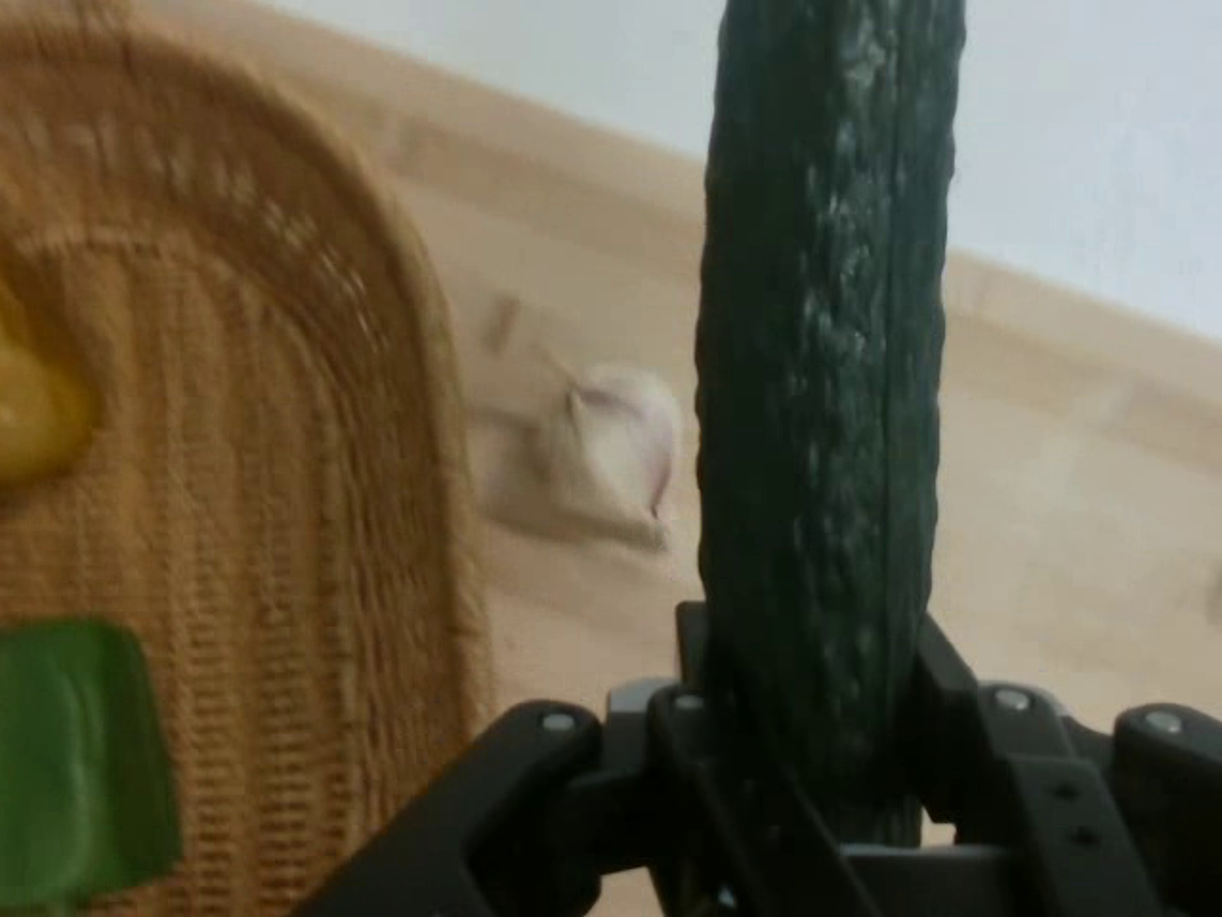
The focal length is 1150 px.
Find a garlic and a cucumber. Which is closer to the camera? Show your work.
Garlic: pixel (608, 444), depth ≈ 34.1 cm
Cucumber: pixel (821, 329), depth ≈ 13.8 cm
Compare the depths: 13.8 < 34.1
Closer: cucumber
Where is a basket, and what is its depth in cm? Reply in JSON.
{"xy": [264, 507], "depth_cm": 36.0}
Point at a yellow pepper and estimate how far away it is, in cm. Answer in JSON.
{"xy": [48, 400], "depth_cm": 33.2}
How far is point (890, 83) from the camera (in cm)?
13.5
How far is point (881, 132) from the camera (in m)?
0.14
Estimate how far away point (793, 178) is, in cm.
13.7
